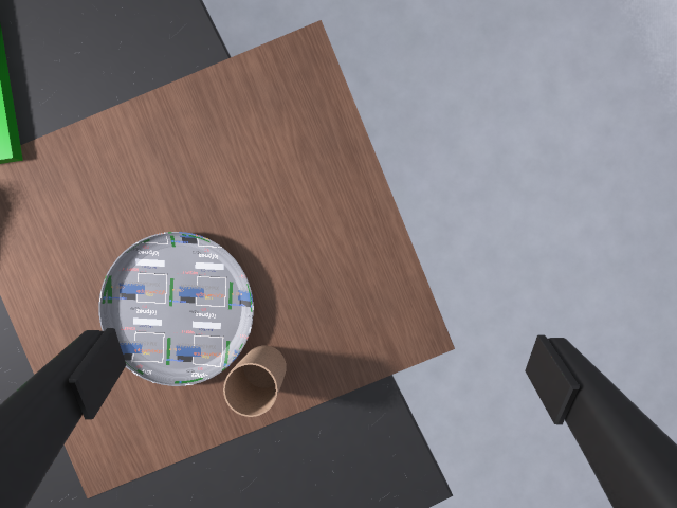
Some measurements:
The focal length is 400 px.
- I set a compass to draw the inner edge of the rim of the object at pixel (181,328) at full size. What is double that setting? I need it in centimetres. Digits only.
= 15.2
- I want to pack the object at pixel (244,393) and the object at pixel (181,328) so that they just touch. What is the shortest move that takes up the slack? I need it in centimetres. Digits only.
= 0.6
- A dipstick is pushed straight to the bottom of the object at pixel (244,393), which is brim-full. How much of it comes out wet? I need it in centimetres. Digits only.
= 6.4
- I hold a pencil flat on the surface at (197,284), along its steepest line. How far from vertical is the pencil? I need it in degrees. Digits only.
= 90
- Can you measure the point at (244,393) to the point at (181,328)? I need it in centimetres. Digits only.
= 9.5
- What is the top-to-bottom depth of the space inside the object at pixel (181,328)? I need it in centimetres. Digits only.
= 1.0
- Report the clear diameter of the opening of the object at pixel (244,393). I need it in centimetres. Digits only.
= 4.4
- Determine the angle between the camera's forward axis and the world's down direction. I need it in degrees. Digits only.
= 1
